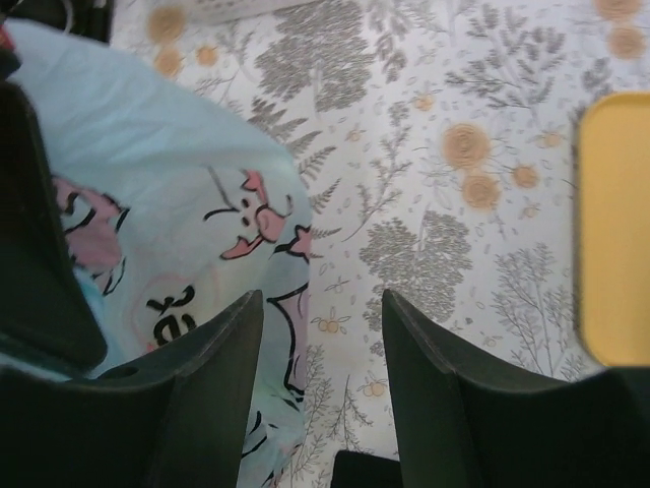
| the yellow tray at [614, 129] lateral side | Right. |
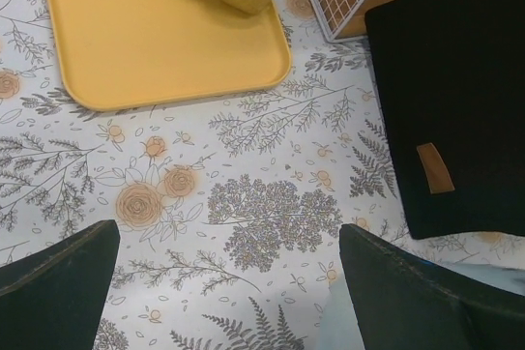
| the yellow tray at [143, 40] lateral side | Left. |
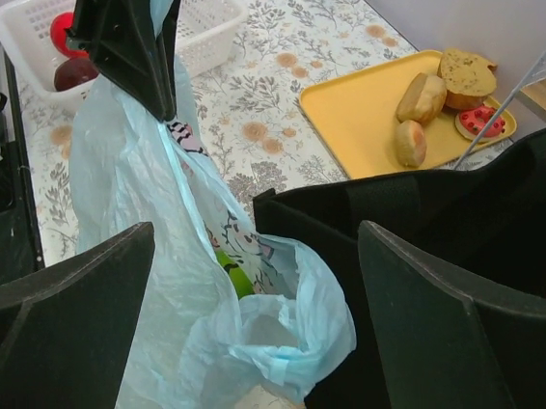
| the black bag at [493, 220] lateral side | Right. |
